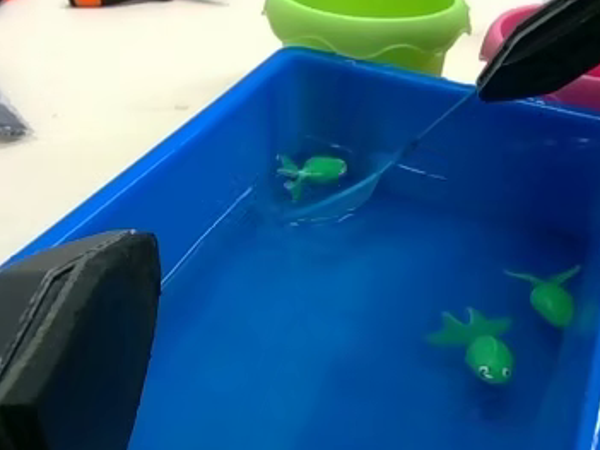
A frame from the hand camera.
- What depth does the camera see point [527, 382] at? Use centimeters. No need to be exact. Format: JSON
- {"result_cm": 24}
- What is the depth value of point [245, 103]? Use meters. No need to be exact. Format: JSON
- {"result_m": 0.30}
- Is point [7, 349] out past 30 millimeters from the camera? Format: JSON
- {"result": true}
